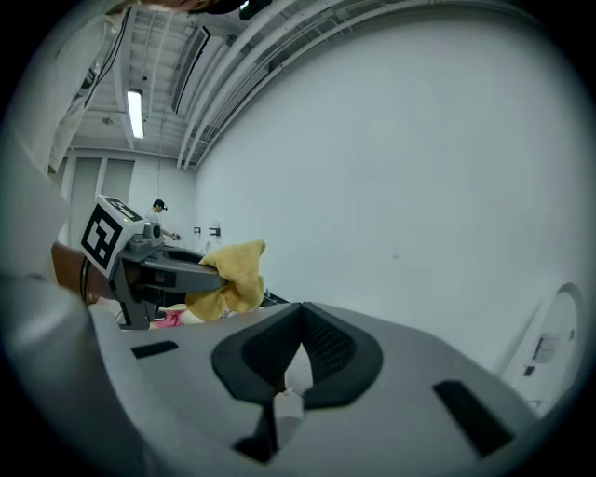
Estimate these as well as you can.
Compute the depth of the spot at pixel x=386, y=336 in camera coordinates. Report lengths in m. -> Approx. 0.054m
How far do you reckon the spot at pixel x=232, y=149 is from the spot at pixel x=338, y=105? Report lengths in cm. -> Approx. 128.6cm
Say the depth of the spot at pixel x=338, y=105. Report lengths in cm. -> Approx. 57.5cm
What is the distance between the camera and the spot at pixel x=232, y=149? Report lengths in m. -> Approx. 1.365m
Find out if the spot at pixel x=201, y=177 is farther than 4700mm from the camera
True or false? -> False
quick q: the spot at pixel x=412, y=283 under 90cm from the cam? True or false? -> True
